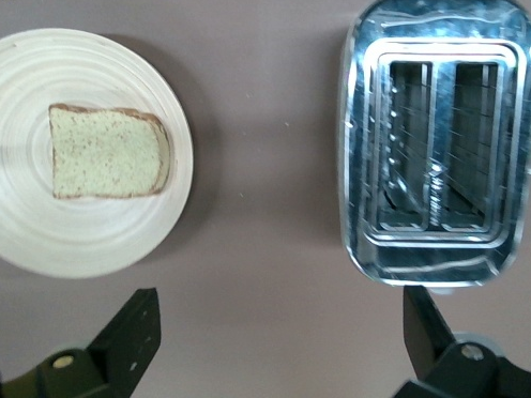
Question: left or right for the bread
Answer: Left

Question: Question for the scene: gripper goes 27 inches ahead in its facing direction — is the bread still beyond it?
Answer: No

